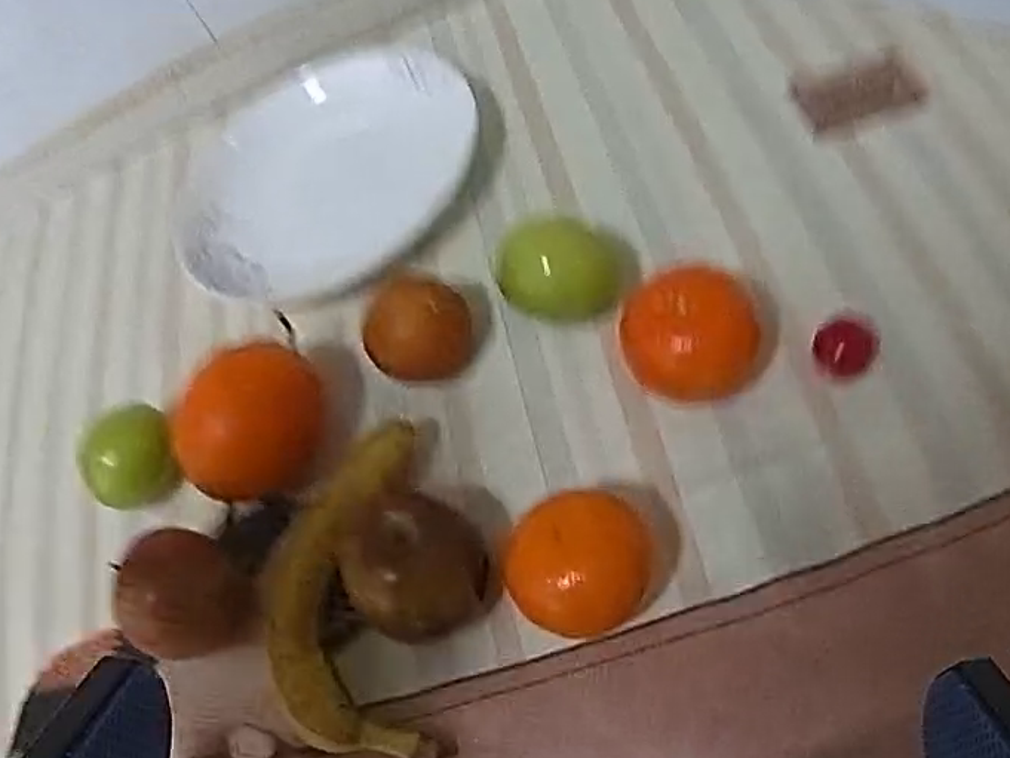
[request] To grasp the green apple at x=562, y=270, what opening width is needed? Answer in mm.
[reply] Roughly 60mm.
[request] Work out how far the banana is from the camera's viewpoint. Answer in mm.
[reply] I'd say 389mm.
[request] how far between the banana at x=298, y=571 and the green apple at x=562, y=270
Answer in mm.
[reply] It's about 181mm.
